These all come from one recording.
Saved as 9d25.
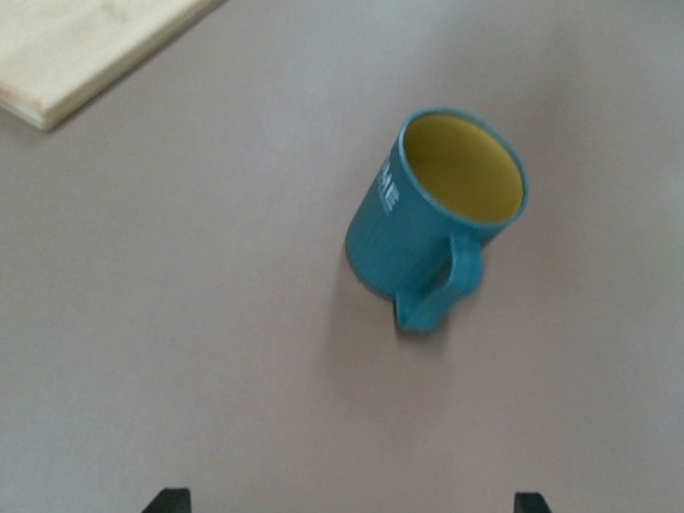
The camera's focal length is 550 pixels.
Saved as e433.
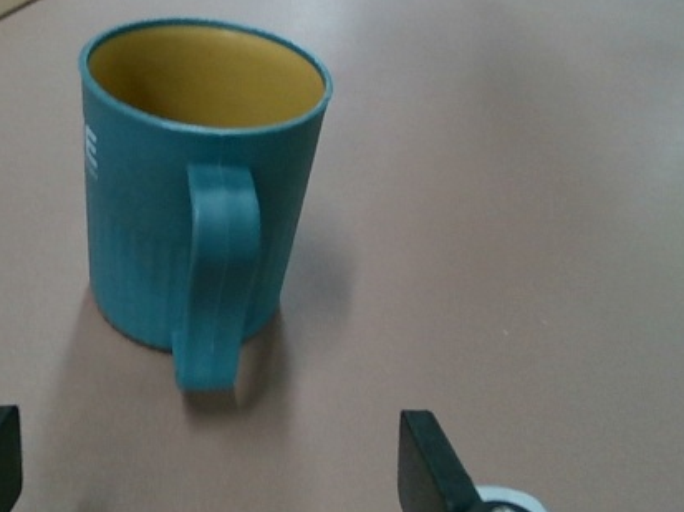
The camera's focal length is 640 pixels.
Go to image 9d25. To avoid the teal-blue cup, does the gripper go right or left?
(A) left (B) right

(A) left

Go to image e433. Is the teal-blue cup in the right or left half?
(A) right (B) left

(B) left

